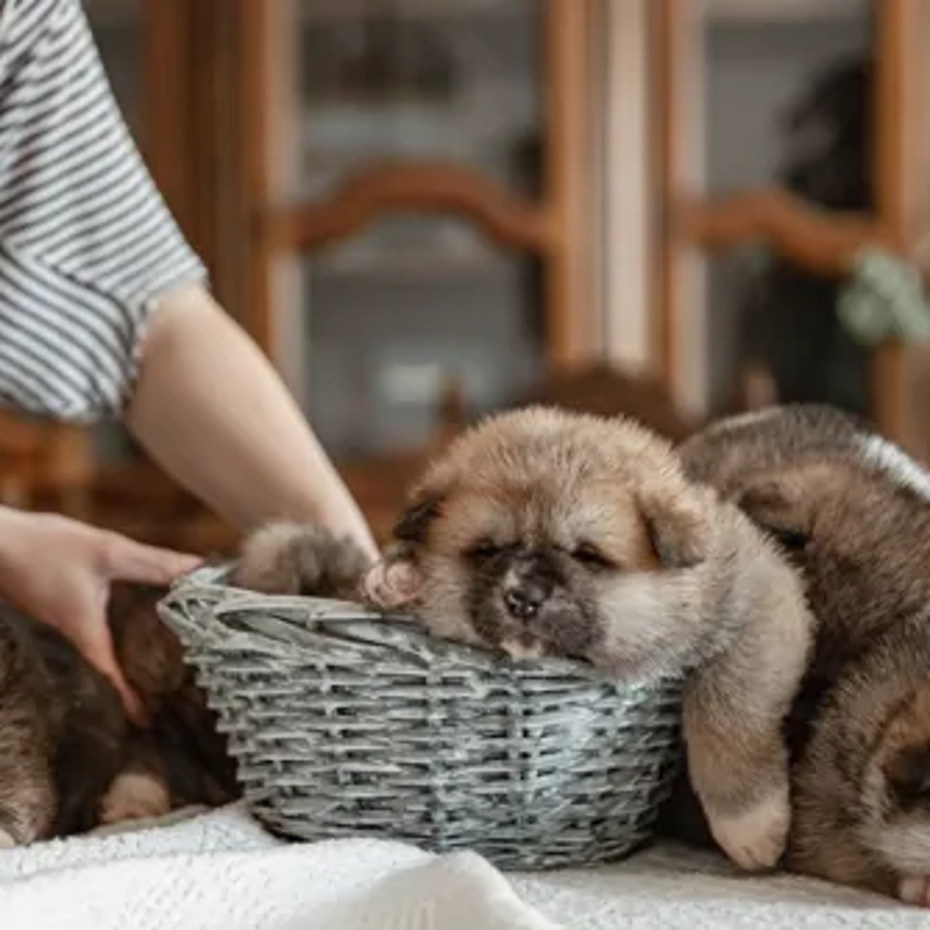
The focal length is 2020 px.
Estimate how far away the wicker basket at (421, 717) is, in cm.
120.4
